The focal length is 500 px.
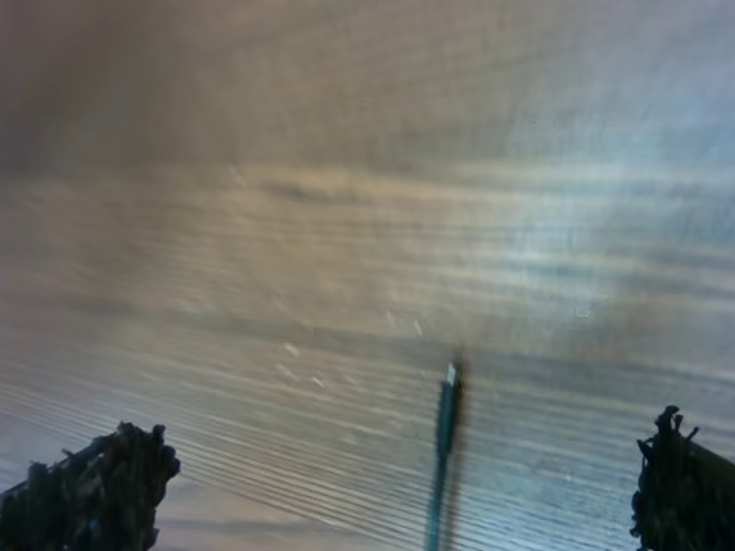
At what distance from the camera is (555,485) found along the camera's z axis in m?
0.181

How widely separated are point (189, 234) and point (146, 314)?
5.4 centimetres

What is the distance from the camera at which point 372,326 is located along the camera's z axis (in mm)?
215

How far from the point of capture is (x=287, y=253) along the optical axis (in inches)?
9.30

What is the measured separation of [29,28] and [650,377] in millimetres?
398

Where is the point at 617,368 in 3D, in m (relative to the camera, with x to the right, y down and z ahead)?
(0.089, 0.033, 0.169)

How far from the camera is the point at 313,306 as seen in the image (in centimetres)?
23.0

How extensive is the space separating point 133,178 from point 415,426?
20.5cm

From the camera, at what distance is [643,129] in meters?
0.162

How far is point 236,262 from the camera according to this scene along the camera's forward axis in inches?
9.90

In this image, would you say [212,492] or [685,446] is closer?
[685,446]

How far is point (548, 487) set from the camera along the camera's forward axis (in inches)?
7.15

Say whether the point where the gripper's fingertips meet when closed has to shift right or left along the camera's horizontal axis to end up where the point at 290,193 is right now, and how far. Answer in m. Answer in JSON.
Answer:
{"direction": "left", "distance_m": 0.043}

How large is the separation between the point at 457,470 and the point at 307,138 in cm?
15.8

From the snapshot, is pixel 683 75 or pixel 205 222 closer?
pixel 683 75

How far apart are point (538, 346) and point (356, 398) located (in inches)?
3.29

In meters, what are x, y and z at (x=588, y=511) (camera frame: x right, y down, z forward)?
(0.081, 0.087, 0.175)

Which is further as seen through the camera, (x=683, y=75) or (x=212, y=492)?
(x=212, y=492)

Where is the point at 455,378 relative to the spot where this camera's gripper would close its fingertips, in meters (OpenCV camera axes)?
(0.028, 0.007, 0.103)

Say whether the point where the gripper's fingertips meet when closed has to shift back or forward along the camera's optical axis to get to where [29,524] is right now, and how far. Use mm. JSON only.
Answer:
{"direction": "back", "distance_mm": 29}

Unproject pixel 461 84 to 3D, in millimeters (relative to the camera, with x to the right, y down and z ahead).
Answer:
(37, -75, 193)

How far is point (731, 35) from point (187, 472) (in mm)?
306

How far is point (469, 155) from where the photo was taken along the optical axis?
0.193 metres

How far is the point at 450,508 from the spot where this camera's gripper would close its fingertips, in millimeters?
126

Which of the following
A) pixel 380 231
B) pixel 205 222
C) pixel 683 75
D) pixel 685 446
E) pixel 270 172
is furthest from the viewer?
pixel 205 222

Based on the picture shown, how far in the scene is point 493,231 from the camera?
189 millimetres

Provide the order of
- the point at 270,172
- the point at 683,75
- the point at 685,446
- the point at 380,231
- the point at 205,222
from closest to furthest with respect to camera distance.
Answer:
1. the point at 685,446
2. the point at 683,75
3. the point at 380,231
4. the point at 270,172
5. the point at 205,222
